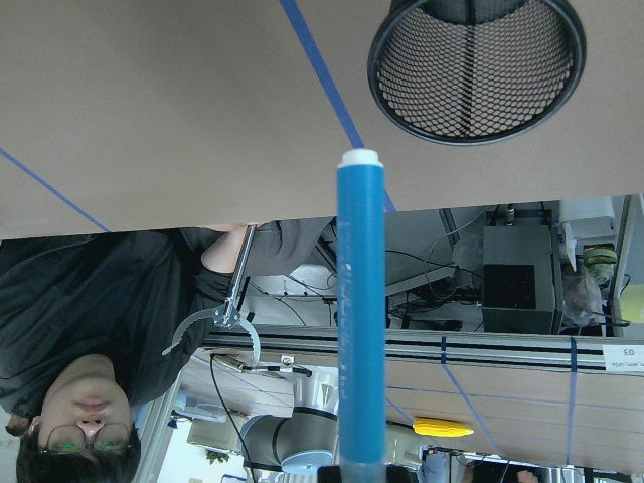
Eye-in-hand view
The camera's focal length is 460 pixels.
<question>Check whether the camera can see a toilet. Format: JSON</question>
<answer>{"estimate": false}</answer>
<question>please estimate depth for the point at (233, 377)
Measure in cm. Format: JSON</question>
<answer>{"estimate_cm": 151.2}</answer>
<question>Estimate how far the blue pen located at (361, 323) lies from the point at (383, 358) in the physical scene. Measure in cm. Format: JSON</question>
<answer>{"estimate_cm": 1.4}</answer>
